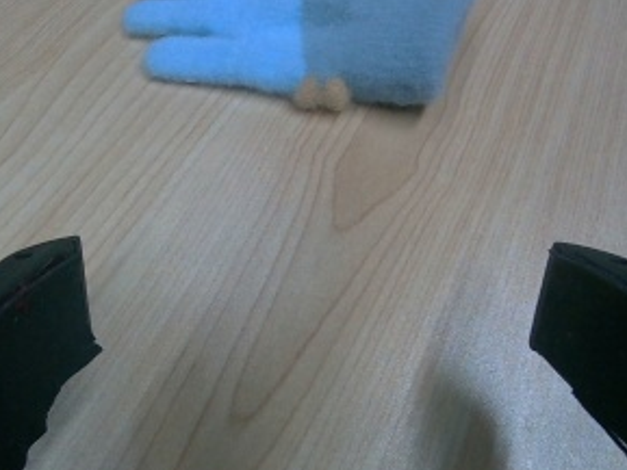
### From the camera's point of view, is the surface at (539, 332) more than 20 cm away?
no

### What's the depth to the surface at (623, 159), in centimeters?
15.4 cm

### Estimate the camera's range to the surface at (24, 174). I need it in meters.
0.142 m

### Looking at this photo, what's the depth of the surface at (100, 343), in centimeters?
11.3 cm

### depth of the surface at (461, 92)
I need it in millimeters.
170 mm

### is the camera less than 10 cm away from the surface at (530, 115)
no

